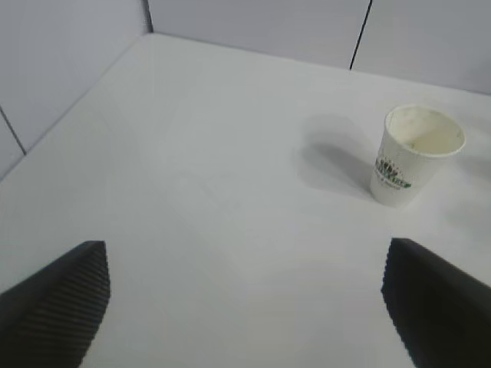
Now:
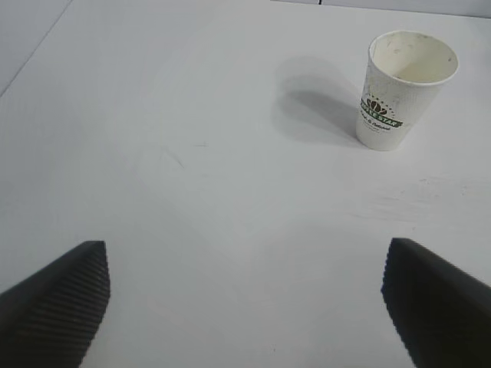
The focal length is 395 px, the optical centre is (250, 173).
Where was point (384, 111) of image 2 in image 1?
[395, 173]
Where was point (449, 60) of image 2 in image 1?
[457, 136]
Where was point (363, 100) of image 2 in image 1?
[377, 161]
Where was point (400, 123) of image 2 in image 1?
[409, 185]
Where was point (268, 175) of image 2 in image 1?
[286, 215]
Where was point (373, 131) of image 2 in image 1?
[384, 188]
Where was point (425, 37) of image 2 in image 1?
[437, 113]
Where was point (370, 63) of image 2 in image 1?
[385, 130]
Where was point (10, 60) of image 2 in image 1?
[76, 89]
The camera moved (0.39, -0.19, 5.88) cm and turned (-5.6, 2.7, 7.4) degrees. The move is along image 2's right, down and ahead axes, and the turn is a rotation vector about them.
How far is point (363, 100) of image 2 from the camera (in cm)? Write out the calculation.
Match in image 1: (377, 161)
Lens distortion: small
With the camera's turn undone = (377, 161) rotated by (5.6, -2.7, -7.4) degrees = (353, 108)
Parallax in x = 353 − 363 = -10 px
Pixels from centre = 353 − 250 = 103 px
Depth = (focal length × move right − pixels from centre × move ahead) ÷ parallax = (395 × 0.39 − 103 × 5.88) ÷ (-10) = (154.05 − 605.64) ÷ (-10) = -451.59 ÷ (-10) = 45.2 cm
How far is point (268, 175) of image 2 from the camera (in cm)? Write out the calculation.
Match in image 1: (286, 215)
Lens distortion: small
With the camera's turn undone = (286, 215) rotated by (5.6, -2.7, -7.4) degrees = (270, 173)
Parallax in x = 270 − 268 = 2 px, too small to triangulate
Estimated depth ≈ 45.9 cm
